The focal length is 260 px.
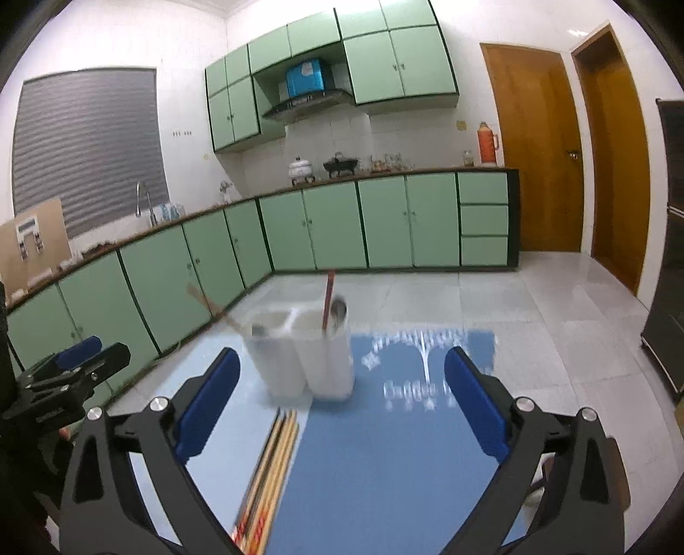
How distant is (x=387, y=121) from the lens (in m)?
2.029

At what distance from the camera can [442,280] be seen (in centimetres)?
179.7

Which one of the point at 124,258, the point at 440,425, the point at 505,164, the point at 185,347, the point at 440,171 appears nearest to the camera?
the point at 440,425

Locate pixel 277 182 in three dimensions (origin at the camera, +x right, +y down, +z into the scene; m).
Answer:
(-0.709, -1.047, 2.642)

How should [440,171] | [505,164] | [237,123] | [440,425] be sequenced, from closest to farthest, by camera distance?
[440,425] < [440,171] < [505,164] < [237,123]

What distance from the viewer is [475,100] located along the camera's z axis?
166.9cm

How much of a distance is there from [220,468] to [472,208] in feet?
6.239

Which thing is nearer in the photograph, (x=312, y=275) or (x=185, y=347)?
(x=185, y=347)

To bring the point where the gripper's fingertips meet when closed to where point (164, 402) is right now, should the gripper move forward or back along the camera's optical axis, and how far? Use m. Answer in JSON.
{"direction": "back", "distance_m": 0.065}

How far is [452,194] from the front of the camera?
5.411 feet

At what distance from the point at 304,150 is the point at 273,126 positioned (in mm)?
409

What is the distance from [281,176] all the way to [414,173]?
1.527m

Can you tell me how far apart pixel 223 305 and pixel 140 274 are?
2.384ft

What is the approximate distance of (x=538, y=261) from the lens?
1.786 meters

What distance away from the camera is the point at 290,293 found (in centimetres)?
203.0

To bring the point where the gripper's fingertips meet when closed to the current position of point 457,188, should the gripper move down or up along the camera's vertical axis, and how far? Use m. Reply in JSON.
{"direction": "up", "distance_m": 0.665}

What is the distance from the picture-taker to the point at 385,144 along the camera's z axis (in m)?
2.130

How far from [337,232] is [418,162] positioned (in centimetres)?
97.8

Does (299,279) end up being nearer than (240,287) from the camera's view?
No

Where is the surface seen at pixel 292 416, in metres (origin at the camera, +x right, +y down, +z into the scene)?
(-0.072, 0.192, 0.328)

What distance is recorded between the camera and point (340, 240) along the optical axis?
210.5cm

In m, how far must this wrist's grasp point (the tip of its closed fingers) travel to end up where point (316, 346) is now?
0.190

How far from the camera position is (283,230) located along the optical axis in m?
2.246

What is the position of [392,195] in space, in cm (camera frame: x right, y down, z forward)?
(35.7, -60.6, 180.6)

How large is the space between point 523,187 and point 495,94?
34.81 inches

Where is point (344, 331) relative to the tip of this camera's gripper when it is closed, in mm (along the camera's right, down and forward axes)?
(0, 28, 190)

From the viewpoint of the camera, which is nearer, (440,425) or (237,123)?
(440,425)
